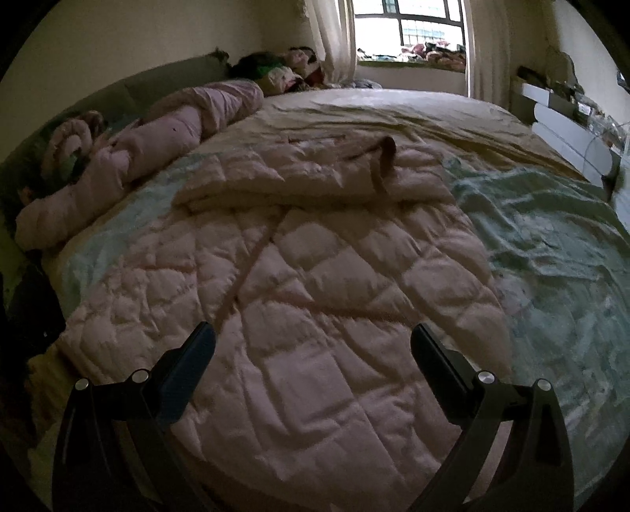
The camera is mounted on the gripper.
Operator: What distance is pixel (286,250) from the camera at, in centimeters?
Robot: 26.9
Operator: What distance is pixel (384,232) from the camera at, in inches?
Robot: 10.5
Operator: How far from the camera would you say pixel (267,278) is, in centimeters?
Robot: 23.9
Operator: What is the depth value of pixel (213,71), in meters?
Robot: 1.426
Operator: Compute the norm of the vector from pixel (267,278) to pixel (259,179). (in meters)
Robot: 0.171
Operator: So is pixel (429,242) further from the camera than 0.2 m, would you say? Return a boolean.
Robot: True
